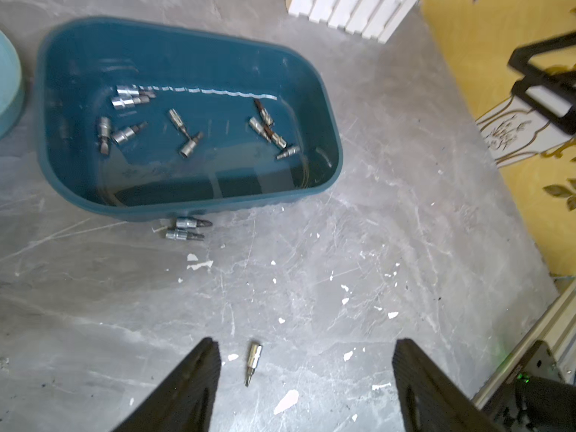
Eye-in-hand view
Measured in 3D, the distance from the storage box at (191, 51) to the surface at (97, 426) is 31.2 centimeters.
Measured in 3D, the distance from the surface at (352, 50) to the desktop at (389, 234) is 30.9 centimeters.
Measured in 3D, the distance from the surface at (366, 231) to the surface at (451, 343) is 18.6 centimeters.
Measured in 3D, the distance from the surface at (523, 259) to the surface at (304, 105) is 48.4 centimeters.
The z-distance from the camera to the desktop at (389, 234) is 34.5 centimeters.
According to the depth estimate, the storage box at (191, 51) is 25.7 centimeters from the camera.
